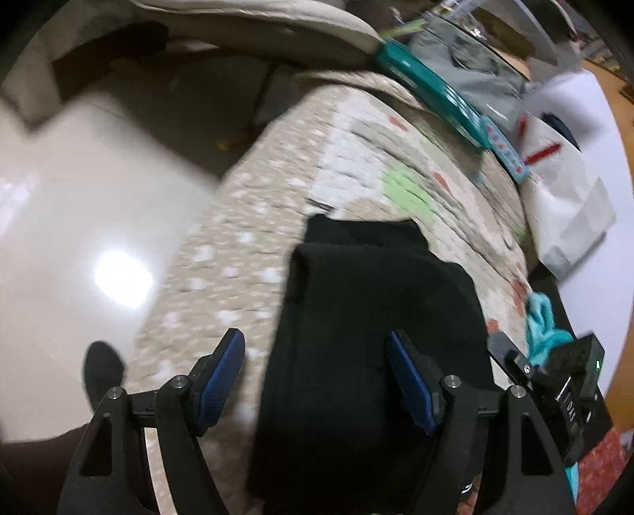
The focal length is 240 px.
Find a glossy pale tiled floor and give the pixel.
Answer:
(79,218)

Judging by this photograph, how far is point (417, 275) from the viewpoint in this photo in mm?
131

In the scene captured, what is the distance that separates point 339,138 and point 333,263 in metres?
0.201

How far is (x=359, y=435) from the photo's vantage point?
0.093m

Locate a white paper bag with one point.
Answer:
[567,198]

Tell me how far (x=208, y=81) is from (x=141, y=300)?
2.634 ft

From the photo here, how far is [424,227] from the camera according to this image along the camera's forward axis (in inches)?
10.15

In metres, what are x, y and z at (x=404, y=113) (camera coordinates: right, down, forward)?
(0.180, -0.312, 0.400)

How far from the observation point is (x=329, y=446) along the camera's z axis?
0.090 metres

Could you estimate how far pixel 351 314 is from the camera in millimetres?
111

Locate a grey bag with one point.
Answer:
(476, 67)

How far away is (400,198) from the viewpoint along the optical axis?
250mm

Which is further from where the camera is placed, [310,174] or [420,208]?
[420,208]

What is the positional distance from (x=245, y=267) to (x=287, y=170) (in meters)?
0.105

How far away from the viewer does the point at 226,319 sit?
0.143 meters

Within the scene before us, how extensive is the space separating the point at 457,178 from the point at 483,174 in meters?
0.168

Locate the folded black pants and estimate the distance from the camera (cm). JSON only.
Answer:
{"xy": [377, 337], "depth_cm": 11.1}

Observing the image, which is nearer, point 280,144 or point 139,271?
point 280,144

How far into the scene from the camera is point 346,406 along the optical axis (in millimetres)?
96

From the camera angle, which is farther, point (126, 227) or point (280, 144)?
point (126, 227)

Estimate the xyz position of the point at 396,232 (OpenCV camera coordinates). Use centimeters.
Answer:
(6.5, -2.8, 18.9)
